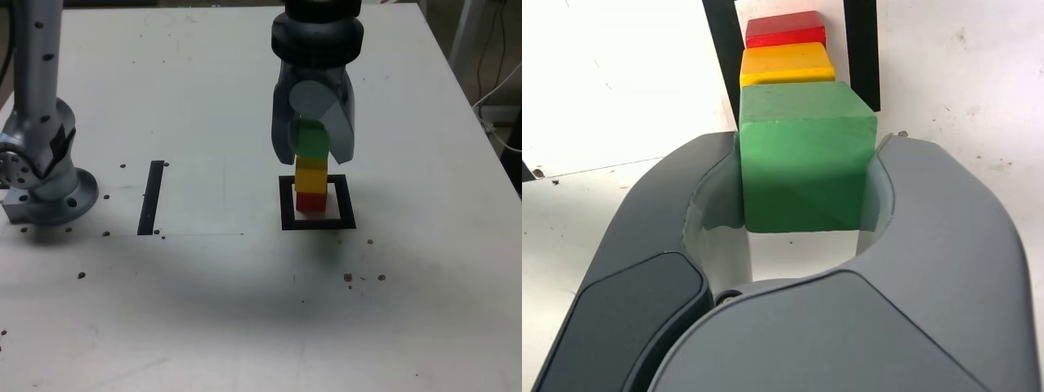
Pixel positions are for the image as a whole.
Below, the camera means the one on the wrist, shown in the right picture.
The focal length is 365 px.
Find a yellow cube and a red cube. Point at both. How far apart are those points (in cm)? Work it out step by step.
Yellow cube: pixel (787, 63), depth: about 15.9 cm
Red cube: pixel (785, 28), depth: about 18.7 cm
Offset in the image plane: about 2.6 cm
Depth offset = 18.7 - 15.9 = 2.8 cm
Total distance = sqrt(offset in the image plane^2 + depth offset^2) = sqrt(2.6^2 + 2.8^2) = 3.8 cm
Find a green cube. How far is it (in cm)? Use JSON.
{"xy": [806, 155], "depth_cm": 10.1}
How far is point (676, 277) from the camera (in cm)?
7.0
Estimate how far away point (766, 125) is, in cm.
9.8
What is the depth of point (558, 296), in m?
0.37
